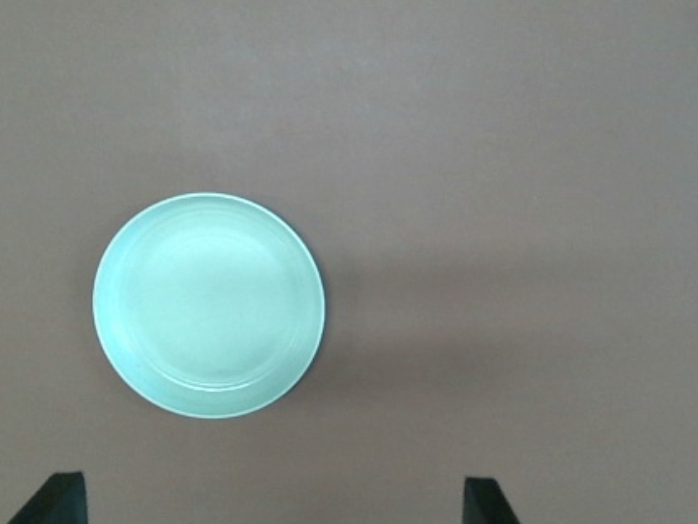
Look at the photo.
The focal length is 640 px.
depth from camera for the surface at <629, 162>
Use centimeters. 55.3
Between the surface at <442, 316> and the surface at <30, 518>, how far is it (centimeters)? 46.9
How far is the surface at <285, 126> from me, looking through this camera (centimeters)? 54.4
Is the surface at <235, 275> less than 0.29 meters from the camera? No
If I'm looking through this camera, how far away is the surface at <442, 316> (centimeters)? 57.0
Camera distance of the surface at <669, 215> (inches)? 22.1
